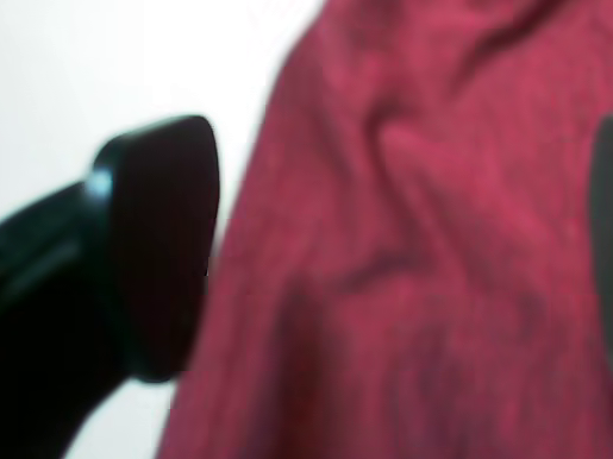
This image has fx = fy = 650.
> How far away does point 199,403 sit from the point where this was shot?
Around 16.6 cm.
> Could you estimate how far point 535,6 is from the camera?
Around 15.4 cm.
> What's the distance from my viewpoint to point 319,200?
Around 16.7 cm.
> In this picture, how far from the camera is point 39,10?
Around 24.3 cm.
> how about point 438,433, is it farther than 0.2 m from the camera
No.
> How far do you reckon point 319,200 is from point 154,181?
Around 8.2 cm.
